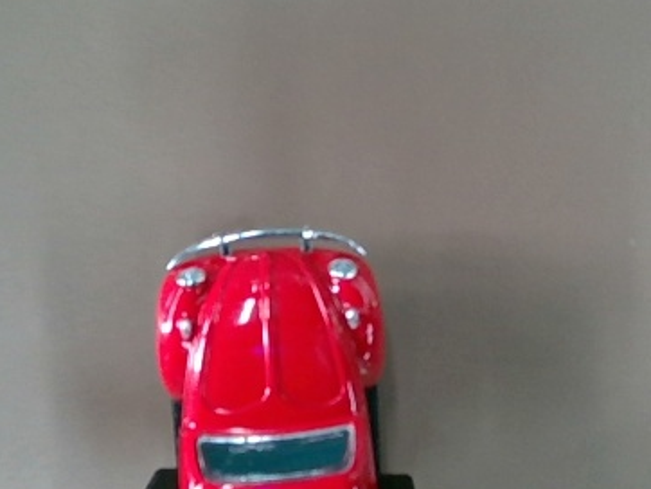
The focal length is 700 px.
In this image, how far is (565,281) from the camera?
0.626 feet

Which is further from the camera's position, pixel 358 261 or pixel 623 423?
pixel 623 423

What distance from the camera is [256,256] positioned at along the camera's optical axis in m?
0.143

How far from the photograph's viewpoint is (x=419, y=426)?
18.8 centimetres

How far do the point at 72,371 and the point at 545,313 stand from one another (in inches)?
4.99

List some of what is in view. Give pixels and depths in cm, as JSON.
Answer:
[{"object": "tiny glossy red beetle toy", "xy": [274, 470], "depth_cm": 13.1}]

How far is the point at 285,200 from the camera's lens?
0.183m

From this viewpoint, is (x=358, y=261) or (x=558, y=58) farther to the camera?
(x=558, y=58)

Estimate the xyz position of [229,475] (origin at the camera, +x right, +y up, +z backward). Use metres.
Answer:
(-0.018, -0.043, -0.130)

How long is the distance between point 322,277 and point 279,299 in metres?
0.012

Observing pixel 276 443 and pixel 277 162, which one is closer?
pixel 276 443

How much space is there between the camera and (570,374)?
7.53 inches

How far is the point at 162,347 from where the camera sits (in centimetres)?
14.5

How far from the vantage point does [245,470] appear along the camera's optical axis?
5.13 inches

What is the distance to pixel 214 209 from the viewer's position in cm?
18.2

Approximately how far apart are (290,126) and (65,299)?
73mm

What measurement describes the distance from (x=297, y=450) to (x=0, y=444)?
3.59 inches

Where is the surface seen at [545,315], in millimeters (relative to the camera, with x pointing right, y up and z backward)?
(61, -20, -190)
